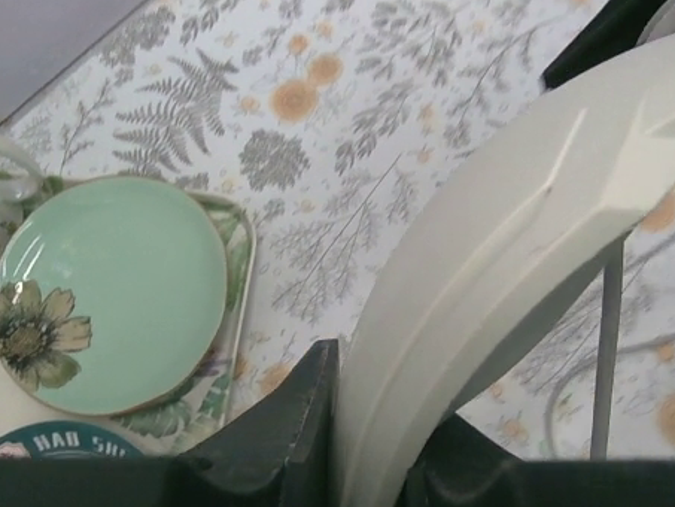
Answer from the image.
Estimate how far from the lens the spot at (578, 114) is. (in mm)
85 mm
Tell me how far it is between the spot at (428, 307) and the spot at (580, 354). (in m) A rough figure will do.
0.40 m
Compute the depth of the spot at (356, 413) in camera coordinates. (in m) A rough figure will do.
0.09 m
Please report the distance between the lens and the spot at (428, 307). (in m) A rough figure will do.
0.08 m
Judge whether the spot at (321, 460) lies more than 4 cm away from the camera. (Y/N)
Y
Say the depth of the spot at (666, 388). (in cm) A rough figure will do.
42 cm
